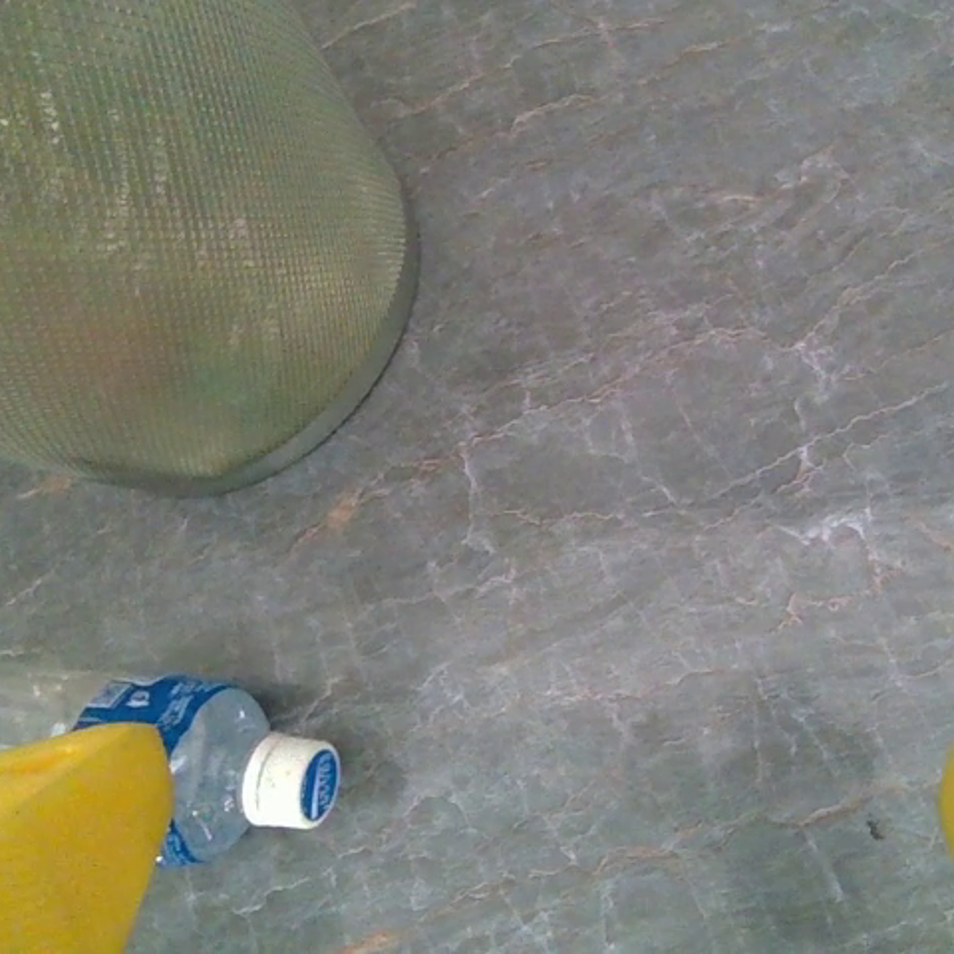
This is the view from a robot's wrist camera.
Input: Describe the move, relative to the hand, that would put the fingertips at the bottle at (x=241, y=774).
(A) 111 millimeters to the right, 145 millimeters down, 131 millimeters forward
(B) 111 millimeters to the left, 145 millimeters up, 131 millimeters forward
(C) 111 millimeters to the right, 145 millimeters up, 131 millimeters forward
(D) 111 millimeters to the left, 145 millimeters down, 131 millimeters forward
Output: D
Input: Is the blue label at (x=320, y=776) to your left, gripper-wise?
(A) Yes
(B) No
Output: A
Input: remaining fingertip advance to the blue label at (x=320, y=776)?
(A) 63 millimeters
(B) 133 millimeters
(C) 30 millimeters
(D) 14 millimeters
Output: B
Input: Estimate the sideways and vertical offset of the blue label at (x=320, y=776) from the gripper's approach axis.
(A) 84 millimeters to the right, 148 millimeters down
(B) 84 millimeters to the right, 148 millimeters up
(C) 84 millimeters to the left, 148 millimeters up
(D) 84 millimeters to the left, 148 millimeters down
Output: D
